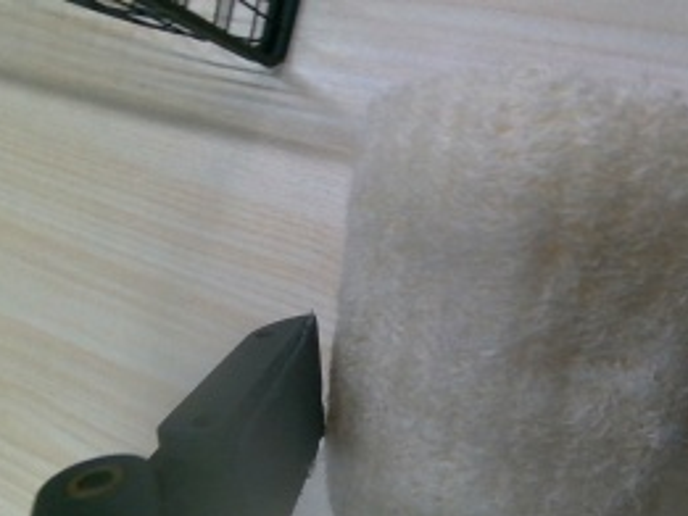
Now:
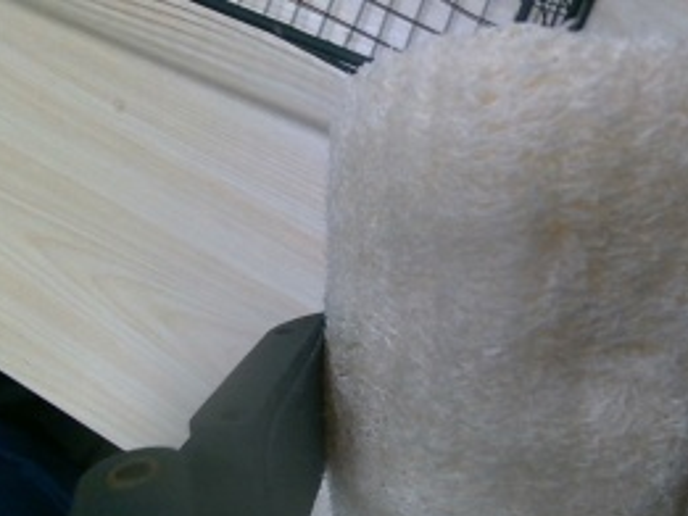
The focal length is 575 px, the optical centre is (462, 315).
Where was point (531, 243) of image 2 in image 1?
moved
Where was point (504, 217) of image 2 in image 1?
moved
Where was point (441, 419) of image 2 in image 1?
moved
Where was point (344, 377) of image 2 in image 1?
moved
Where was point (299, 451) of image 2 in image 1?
on the gripper
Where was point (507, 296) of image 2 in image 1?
moved
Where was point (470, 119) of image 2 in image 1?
moved
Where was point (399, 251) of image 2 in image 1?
moved
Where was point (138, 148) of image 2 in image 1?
out of view
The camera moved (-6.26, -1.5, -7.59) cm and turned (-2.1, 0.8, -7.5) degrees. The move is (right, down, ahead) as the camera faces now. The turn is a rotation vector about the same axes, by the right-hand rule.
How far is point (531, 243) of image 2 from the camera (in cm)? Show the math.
In image 1: it moved, so can't triangulate
Estimated depth ~ 6.2 cm
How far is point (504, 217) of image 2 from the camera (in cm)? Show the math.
In image 1: it moved, so can't triangulate
Estimated depth ~ 6.2 cm
